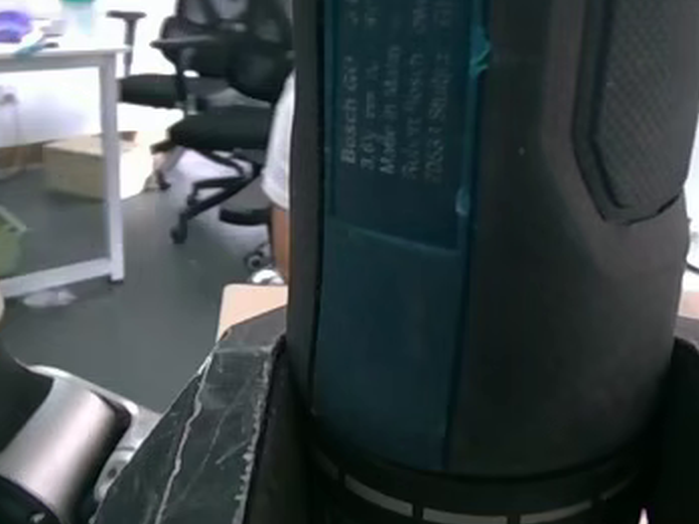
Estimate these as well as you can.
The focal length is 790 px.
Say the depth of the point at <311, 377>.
3.0 in
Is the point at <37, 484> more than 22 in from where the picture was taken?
No
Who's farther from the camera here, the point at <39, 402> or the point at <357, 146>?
The point at <39, 402>
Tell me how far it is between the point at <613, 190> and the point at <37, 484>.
12.0 in
